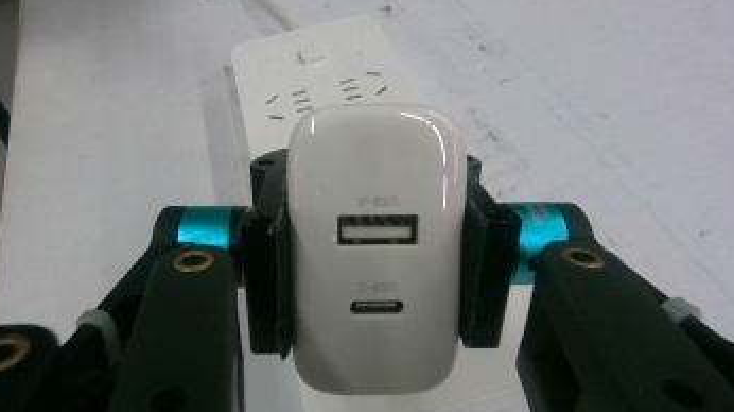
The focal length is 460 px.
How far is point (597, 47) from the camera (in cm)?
27.9
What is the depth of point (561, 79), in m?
0.265
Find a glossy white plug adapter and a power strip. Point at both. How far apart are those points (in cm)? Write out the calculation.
Glossy white plug adapter: pixel (376, 153), depth ≈ 8.9 cm
Power strip: pixel (325, 64), depth ≈ 24.7 cm
Offset across the image ≈ 6.8 cm
Depth offset = 24.7 − 8.9 = 15.8 cm
Distance = √(offset across the image² + depth offset²) = √(6.8² + 15.8²) = 17.2 cm
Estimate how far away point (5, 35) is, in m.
1.597
